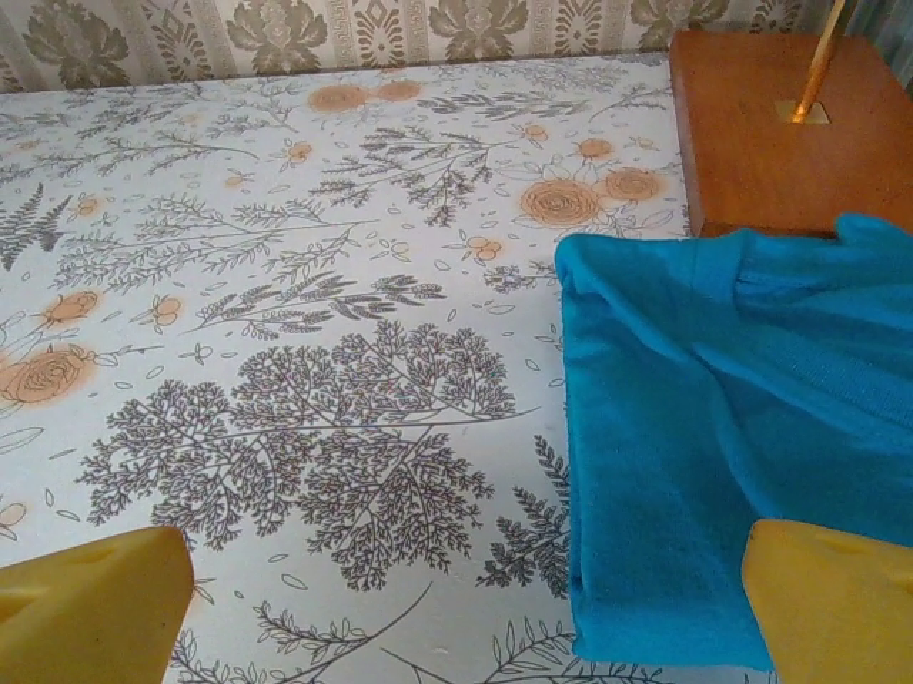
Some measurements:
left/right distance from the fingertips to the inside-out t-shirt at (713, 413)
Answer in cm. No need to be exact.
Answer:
The off-center distance of the inside-out t-shirt at (713, 413) from the gripper centerline is 7 centimeters right.
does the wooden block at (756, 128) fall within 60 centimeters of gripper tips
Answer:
Yep
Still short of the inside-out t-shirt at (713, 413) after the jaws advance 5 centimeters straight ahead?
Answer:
Yep
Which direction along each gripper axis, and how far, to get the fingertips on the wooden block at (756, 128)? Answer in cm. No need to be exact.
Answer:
Using the gripper's own axes, the move from the fingertips to the wooden block at (756, 128) is 16 centimeters right, 5 centimeters up and 24 centimeters forward.
